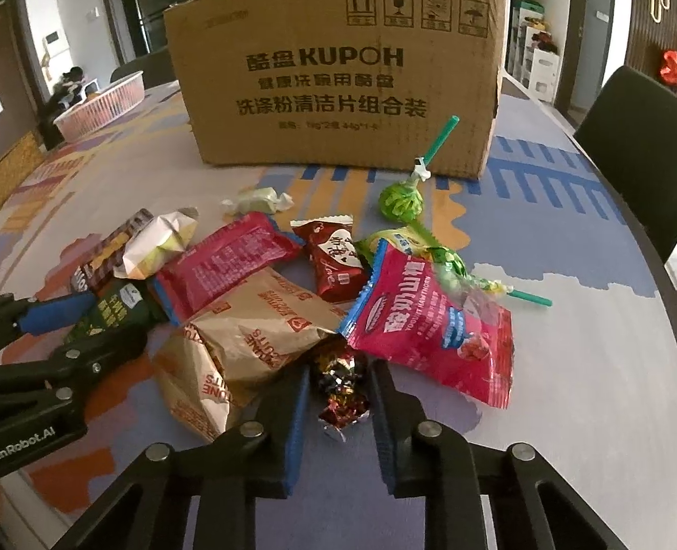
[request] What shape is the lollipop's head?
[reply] Round, like a ball
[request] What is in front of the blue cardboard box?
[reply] The cardboard box is brown, not blue, and wrapped sweets and snacks lie in front of it.
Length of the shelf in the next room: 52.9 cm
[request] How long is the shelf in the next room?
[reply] The shelf in the next room is 52.9 cm long.
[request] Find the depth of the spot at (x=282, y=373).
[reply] About 102mm.
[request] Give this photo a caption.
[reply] A robot gripper reaches toward a pile of colourful wrapped sweets on a table.
